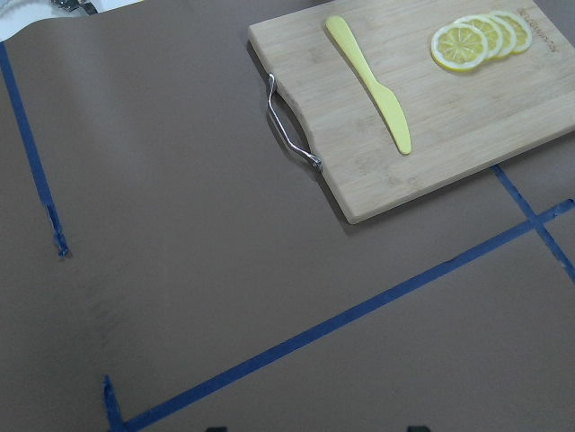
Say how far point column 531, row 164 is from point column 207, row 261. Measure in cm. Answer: From point column 531, row 164 to point column 207, row 261 it is 33 cm.
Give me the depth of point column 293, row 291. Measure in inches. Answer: In this image, the depth of point column 293, row 291 is roughly 14 in.
